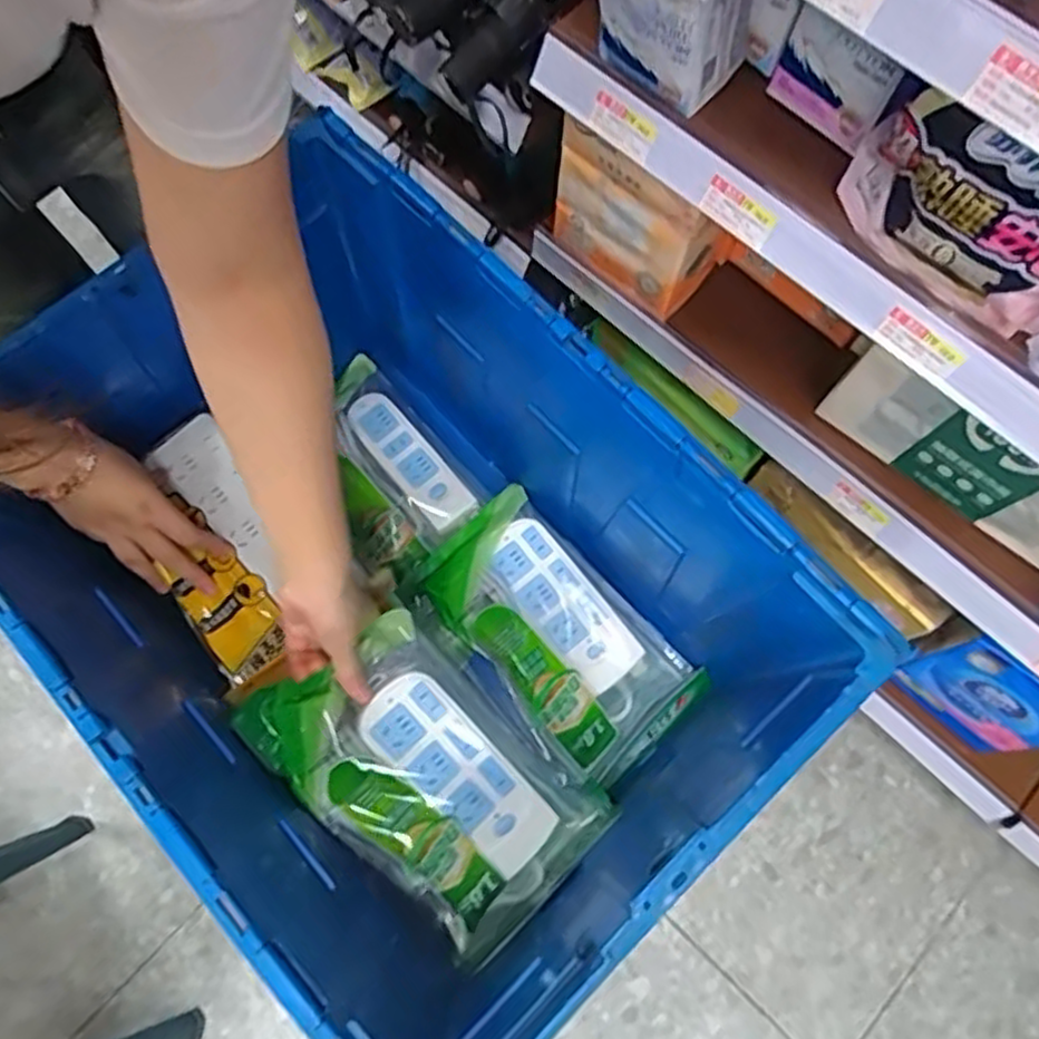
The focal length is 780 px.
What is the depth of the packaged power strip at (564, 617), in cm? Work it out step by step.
Edges: (457, 532), (659, 739)
Actual span ≈ 28.2 cm
Span in pixels = √((659 - 457)² + (739 - 532)²) = 289 px
Depth = focal length × actual span / span in pixels = 780 × 28.2 / 289 = 76.1 cm
